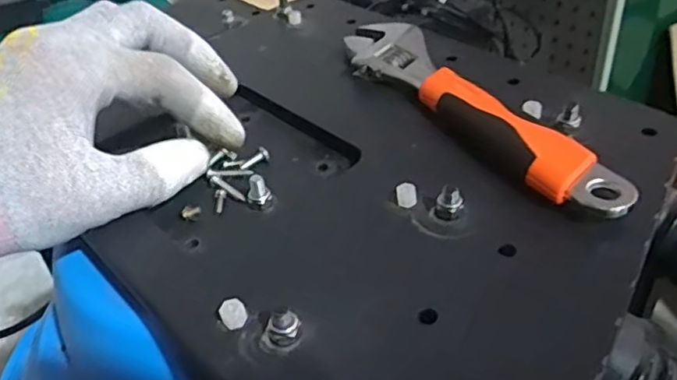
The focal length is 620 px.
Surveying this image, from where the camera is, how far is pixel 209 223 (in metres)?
0.258

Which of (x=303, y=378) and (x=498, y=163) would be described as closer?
(x=303, y=378)

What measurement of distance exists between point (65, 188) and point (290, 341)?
10.4 cm

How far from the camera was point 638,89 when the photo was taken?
46.89 inches

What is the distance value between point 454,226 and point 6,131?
0.167m

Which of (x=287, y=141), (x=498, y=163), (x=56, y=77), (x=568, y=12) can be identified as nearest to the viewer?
(x=56, y=77)

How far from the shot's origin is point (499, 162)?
25.0cm

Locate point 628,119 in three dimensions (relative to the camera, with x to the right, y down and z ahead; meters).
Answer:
(0.130, -0.032, 0.275)

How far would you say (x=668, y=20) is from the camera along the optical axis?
1.147 meters

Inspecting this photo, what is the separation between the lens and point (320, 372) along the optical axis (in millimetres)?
185

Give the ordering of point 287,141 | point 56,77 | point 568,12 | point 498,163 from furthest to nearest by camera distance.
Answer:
point 568,12
point 287,141
point 498,163
point 56,77

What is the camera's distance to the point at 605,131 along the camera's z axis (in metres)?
0.267

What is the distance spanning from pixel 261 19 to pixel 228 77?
123 millimetres

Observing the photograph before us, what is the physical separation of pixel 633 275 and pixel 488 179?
6.7cm

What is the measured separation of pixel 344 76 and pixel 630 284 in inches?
7.10

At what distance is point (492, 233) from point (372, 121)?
0.094 m

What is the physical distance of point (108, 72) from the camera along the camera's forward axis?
0.239 metres

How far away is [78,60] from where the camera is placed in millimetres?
233

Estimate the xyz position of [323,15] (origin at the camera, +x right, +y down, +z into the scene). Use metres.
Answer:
(-0.010, -0.114, 0.401)

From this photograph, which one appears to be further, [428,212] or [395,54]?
[395,54]

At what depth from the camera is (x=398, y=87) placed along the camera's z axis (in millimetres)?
312

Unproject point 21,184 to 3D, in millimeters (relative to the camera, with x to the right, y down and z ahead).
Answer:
(-115, -2, 224)
